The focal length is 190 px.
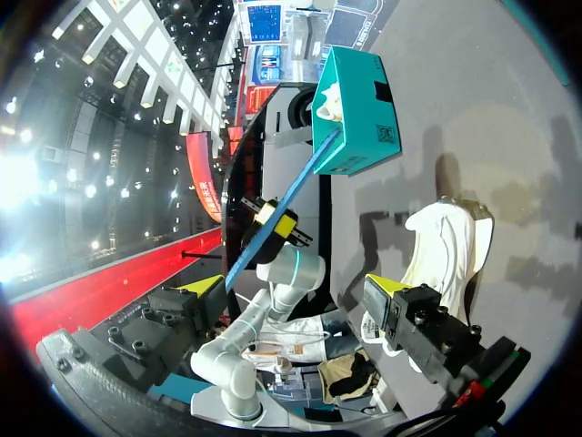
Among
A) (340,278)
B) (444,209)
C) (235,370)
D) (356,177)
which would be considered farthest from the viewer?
(340,278)

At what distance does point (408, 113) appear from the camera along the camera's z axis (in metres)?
0.32

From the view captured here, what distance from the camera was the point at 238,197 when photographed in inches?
104.82

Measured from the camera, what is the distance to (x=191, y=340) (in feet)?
0.21

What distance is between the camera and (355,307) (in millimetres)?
644

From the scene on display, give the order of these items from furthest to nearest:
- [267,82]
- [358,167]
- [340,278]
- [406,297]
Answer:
[267,82]
[340,278]
[358,167]
[406,297]

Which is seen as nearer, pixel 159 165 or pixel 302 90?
pixel 302 90

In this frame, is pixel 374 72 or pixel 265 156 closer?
pixel 374 72

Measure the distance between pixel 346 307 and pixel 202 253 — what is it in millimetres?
6553

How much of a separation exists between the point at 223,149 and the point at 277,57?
4007mm

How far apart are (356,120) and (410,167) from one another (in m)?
0.15

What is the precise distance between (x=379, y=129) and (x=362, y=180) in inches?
10.18

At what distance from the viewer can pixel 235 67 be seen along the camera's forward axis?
607.1 cm

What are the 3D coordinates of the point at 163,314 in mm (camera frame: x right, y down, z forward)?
(-59, 47, 62)

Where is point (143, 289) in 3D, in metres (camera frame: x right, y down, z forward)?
(-4.188, 2.206, 3.741)

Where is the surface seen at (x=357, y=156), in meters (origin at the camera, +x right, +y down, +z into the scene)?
(0.153, -0.131, 0.444)

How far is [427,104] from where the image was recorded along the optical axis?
10.18 inches

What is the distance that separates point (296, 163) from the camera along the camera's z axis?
8.763 feet

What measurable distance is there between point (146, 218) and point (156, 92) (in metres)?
4.00

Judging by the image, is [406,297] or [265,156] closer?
[406,297]

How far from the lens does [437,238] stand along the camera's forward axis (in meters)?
0.17

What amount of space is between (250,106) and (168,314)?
726.6 cm

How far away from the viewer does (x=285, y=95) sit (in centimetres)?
265.3
